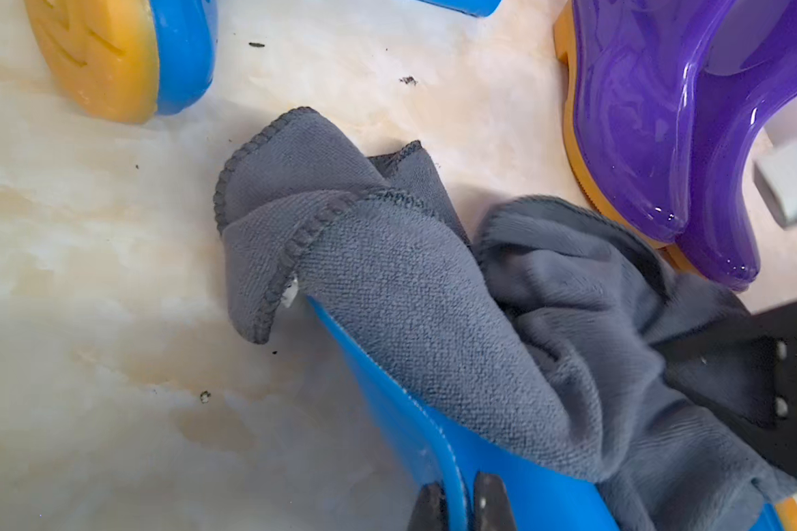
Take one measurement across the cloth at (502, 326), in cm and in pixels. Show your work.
Actual size ≈ 25.2 cm
Endpoints: (252, 139), (757, 516)
Apparent size = sqrt((757 - 252)^2 + (516 - 139)^2) = 630 px
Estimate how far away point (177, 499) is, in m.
0.148
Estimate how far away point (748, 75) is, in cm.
34.2
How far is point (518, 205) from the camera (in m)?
0.228
